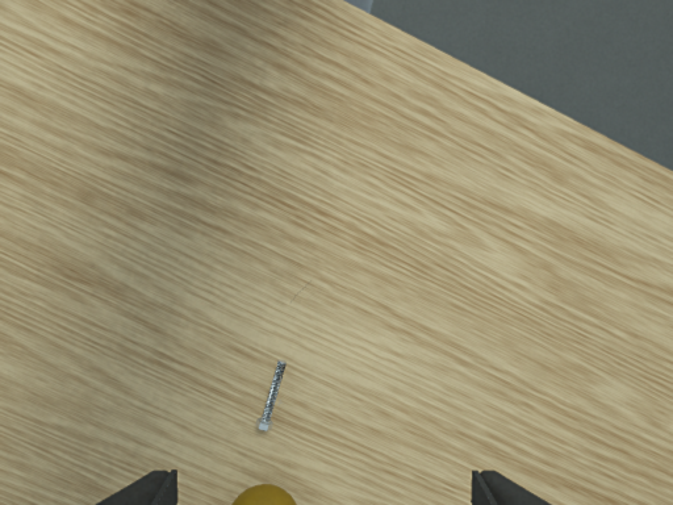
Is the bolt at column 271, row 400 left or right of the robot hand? left
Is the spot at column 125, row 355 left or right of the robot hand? left
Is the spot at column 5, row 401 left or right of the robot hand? left
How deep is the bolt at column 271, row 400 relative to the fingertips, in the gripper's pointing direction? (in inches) 3.9
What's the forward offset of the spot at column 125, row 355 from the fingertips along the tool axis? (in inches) 4.1
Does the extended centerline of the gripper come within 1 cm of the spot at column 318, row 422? No
